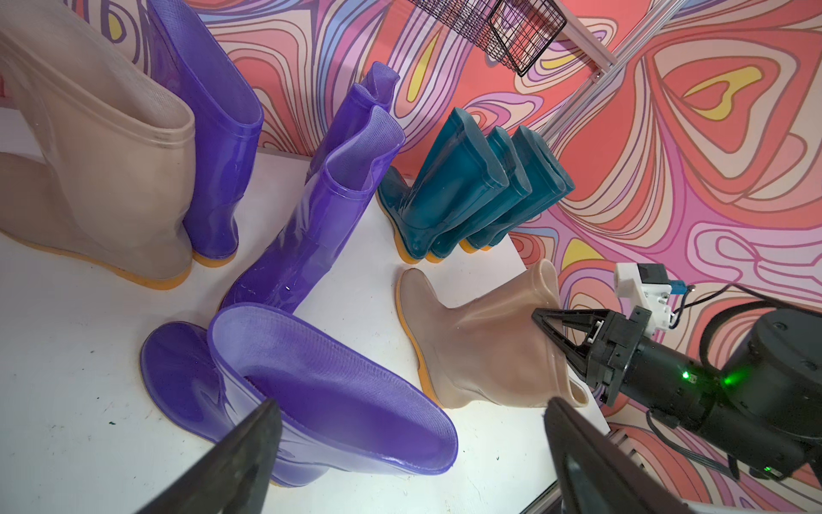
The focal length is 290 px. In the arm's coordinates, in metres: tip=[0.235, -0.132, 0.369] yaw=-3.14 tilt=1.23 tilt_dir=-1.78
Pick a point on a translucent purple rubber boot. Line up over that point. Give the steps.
Translucent purple rubber boot: pixel (292, 361)
Spot straight below the gripper: (327, 452)
Error right in the image ~ -0.021 m
Error up in the image ~ 0.059 m
Image right, in the arm's axes = (cos(yaw), sin(yaw)) = (cos(-3.14), sin(-3.14)) = (-1.000, -0.002)
Image up, in the arm's axes = (-sin(yaw), cos(yaw)) = (0.002, -1.000)
Move = error right * image right + error up * image up = -0.021 * (-1.000, -0.002) + 0.059 * (0.002, -1.000) = (0.021, -0.059) m
New position = tip + move = (0.235, -0.132) + (0.021, -0.059) = (0.256, -0.191) m
Length of the move = sqrt(0.021**2 + (-0.059)**2) = 0.063 m
Lined up already (within 0.02 m)? 0.063 >= 0.02, so no
